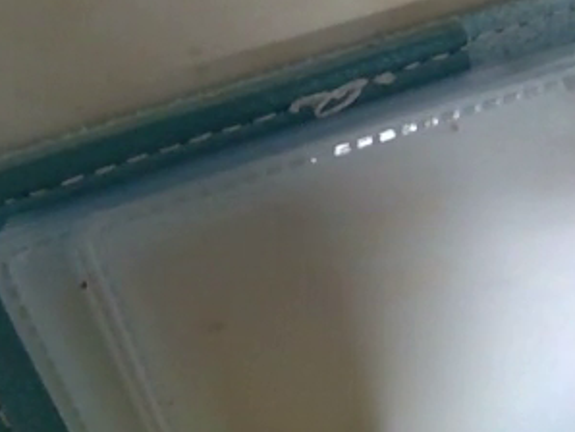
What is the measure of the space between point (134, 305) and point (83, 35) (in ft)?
0.08

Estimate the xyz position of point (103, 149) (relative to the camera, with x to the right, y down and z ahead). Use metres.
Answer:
(-0.016, -0.006, 0.070)

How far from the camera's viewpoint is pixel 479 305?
86 mm

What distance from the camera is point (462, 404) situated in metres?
0.09

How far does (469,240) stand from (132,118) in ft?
0.12

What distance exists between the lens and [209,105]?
0.07 m

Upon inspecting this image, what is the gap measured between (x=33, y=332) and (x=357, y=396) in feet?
0.12

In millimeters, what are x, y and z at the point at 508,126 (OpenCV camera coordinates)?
(23, -9, 77)

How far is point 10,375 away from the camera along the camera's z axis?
2.98 inches

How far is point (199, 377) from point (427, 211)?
0.03 meters

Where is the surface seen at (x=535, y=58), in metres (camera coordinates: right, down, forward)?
(0.026, -0.016, 0.077)

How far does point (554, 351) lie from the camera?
92 millimetres

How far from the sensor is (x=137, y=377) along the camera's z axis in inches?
3.10

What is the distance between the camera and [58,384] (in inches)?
3.04

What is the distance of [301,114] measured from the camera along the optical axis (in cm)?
7.3

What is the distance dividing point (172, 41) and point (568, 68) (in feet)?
0.13

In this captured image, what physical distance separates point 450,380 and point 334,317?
0.02 m

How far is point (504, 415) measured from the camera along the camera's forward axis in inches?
3.72
